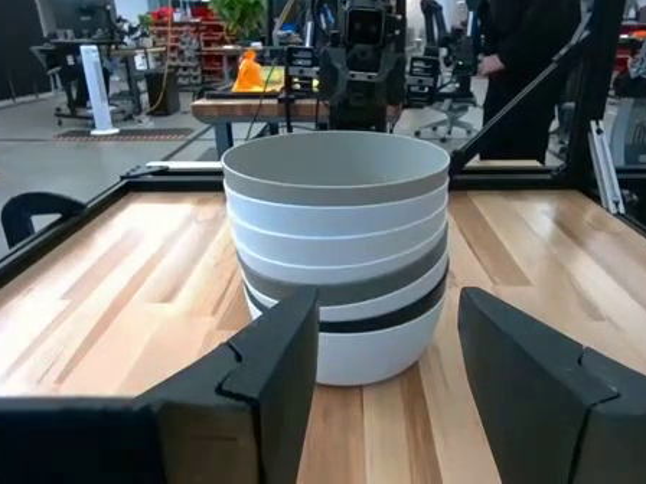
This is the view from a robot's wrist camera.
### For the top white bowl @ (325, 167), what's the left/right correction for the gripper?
left by 3.6 centimeters

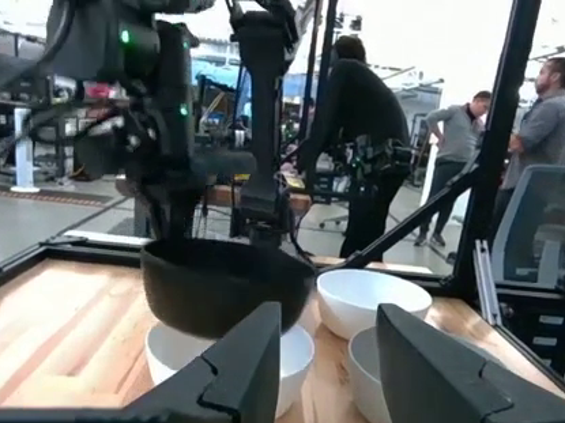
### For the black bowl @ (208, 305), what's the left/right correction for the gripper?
left by 7.2 centimeters

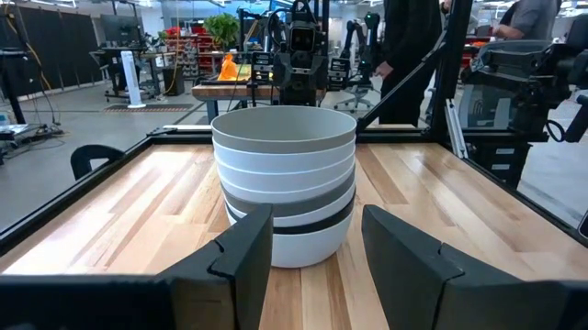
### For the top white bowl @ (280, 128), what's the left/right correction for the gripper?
left by 3.1 centimeters

